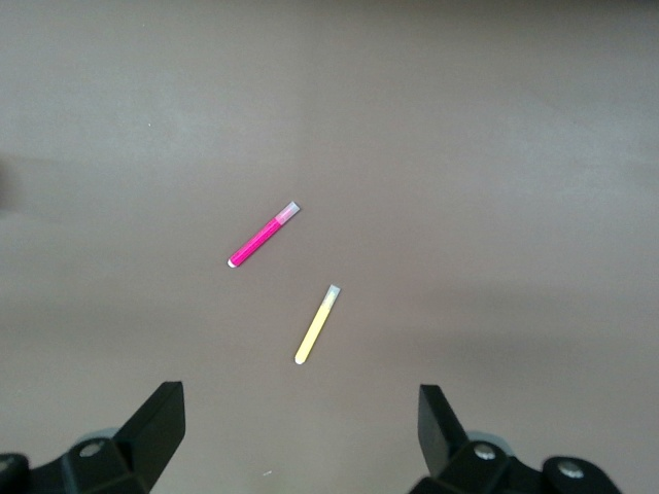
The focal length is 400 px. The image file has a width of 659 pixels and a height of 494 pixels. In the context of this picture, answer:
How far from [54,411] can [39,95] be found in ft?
1.60

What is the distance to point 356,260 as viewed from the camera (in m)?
0.59

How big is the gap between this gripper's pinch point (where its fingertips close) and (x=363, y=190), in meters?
0.44

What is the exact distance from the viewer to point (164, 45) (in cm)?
55.5

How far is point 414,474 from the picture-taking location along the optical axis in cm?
64.0

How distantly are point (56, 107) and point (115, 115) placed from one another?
87 millimetres

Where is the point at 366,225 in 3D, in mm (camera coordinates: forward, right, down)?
(586, 50, -33)

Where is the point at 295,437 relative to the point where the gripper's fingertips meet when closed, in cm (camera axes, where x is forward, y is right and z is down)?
(47.0, -4.9, 24.3)

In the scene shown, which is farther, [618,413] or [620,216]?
[618,413]

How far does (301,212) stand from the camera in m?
0.58

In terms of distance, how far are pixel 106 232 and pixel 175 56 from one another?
10.84 inches

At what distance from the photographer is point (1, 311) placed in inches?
24.07

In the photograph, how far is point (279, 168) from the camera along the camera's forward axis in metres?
0.58

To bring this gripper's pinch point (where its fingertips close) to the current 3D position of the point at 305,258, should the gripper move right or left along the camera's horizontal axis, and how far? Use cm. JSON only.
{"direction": "left", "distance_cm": 2.9}

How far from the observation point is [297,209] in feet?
1.90

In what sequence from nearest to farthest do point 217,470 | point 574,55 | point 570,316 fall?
point 574,55 → point 570,316 → point 217,470

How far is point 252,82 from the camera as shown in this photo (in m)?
0.56

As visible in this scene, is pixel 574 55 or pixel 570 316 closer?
pixel 574 55

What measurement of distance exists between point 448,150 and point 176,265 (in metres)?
0.43

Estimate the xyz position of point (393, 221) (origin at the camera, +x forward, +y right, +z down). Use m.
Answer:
(0.584, 0.090, -0.039)

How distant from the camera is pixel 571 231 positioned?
22.91 inches

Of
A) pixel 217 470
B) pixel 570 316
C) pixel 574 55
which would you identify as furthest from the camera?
pixel 217 470

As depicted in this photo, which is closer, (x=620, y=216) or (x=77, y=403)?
(x=620, y=216)

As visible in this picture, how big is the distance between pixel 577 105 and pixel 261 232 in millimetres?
485

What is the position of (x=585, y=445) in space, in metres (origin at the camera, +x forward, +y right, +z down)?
(0.628, 0.403, 0.313)

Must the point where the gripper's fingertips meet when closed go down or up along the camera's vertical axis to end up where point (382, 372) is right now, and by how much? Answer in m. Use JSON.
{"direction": "down", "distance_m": 0.132}

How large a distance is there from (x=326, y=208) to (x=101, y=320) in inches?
15.33
